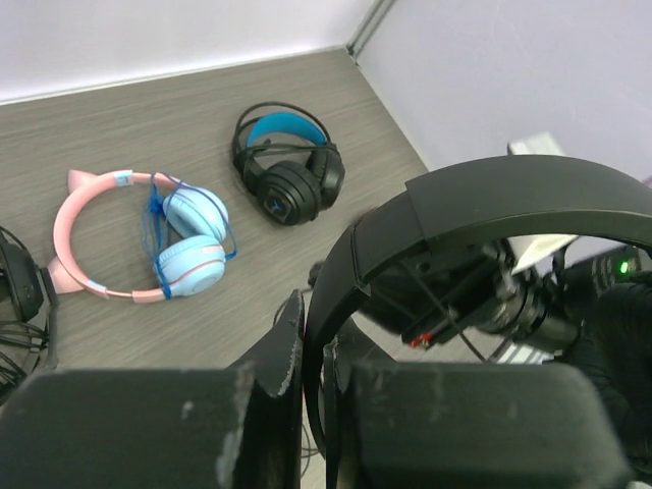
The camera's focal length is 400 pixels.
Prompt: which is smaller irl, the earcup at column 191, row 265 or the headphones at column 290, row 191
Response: the earcup

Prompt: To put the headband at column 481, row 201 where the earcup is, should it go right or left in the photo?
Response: left

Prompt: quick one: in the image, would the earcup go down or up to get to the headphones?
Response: up

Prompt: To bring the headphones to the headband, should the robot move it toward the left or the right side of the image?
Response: right

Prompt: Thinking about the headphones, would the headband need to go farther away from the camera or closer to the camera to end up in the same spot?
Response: farther

